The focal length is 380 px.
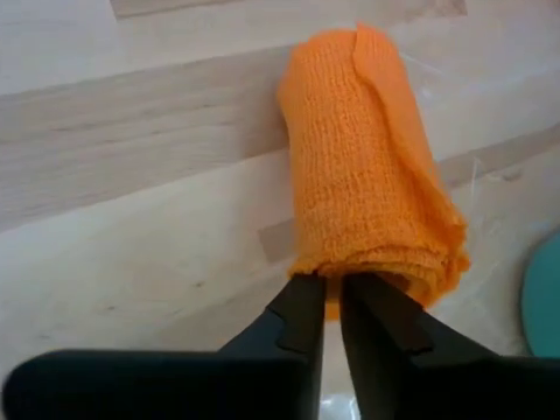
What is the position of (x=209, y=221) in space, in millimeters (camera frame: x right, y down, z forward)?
(-31, 5, 164)

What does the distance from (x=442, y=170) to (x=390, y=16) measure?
90 millimetres

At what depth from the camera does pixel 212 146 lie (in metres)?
0.17

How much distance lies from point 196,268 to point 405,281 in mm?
92

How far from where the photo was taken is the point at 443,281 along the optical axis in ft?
0.34

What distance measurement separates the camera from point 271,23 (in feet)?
0.60

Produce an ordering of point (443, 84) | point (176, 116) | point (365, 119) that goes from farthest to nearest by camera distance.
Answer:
point (443, 84)
point (176, 116)
point (365, 119)

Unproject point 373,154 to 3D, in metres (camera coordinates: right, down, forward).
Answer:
(0.028, -0.016, 0.112)

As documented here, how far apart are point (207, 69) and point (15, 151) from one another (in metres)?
0.08

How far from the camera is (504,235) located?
0.22m

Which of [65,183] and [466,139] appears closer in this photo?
[65,183]

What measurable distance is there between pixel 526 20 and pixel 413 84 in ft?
0.37

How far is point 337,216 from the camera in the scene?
10.2 centimetres

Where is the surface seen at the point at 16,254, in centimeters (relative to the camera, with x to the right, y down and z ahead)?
(-9.7, 1.7, 13.9)

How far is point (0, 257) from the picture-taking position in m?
0.14

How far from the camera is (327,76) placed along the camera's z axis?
0.13m

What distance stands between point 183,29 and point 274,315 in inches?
5.71

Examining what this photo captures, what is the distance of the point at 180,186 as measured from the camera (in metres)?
0.16

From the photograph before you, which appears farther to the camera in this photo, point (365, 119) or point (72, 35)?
point (72, 35)

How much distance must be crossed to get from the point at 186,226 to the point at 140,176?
2.8 centimetres

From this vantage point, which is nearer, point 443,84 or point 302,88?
point 302,88

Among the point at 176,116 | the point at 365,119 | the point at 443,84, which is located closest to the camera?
the point at 365,119

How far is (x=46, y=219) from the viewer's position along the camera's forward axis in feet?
0.47
